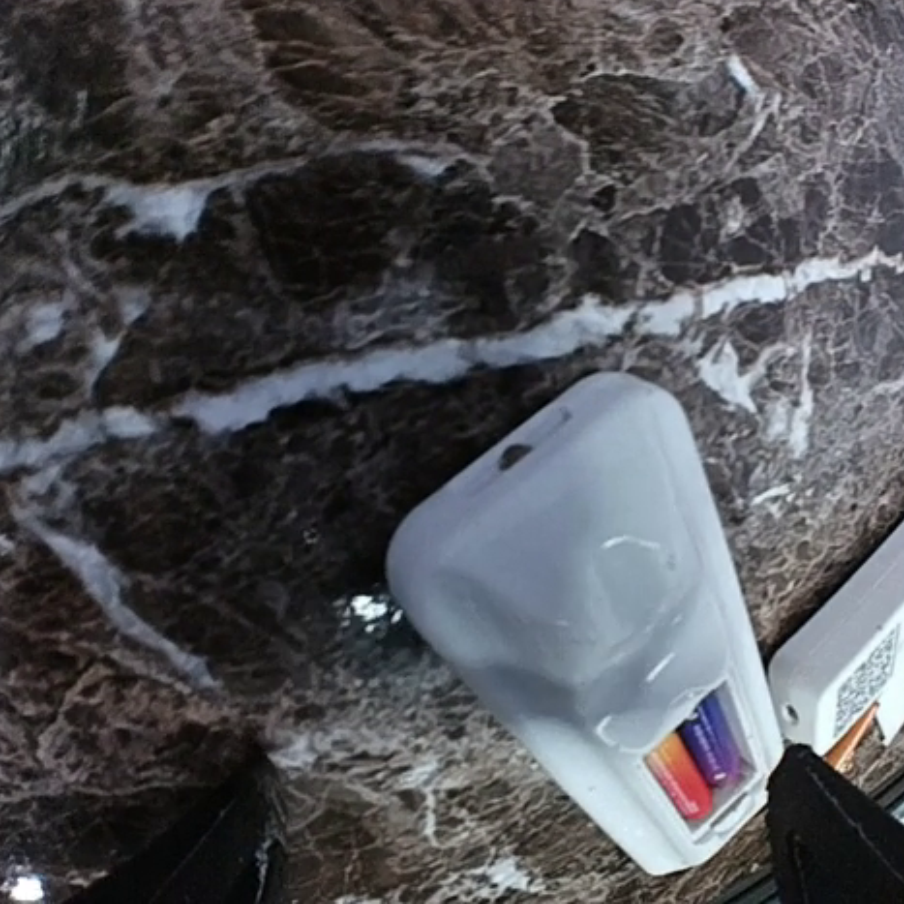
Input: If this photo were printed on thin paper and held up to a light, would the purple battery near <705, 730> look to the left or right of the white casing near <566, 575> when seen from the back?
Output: left
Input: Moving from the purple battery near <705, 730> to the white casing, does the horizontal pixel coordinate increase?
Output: no
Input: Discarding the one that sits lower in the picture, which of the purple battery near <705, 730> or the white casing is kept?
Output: the white casing
